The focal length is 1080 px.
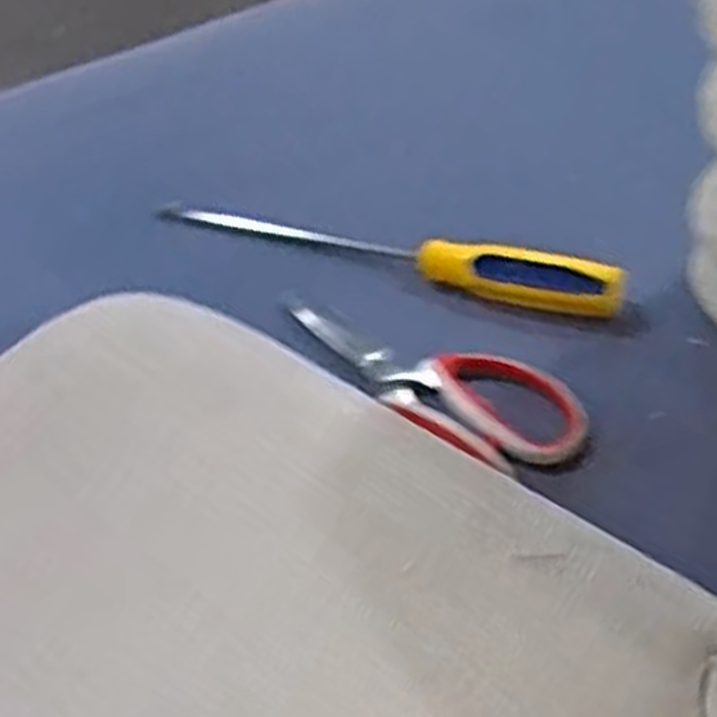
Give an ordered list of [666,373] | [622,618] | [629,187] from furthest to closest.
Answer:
[629,187] > [666,373] > [622,618]

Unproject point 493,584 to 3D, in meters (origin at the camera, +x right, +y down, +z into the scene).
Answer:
(0.051, 0.086, 0.401)

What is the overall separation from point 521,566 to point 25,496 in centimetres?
21.5

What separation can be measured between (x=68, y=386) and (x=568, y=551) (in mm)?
236

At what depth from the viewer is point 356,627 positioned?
1.323ft

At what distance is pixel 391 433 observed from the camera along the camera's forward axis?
1.491 feet

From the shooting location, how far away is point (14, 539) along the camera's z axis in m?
0.46

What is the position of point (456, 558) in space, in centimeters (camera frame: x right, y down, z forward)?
(3.8, 7.8, 41.1)

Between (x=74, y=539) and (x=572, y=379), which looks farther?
(x=572, y=379)

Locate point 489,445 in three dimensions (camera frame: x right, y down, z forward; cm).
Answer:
(6.6, 4.4, 53.7)

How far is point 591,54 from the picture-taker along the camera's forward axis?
775mm

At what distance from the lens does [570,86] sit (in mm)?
773

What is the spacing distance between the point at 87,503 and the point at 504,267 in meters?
0.27

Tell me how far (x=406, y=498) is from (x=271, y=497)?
58 millimetres

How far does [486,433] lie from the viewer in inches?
21.39

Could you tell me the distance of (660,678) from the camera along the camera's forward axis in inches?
14.86

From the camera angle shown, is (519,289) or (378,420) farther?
(519,289)

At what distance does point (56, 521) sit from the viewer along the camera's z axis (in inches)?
18.02

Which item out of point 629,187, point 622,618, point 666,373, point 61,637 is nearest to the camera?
point 622,618

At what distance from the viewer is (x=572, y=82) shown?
0.77 meters

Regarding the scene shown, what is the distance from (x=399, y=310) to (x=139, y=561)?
240 mm

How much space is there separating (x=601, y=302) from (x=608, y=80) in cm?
25.6

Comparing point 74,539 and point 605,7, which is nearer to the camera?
point 74,539
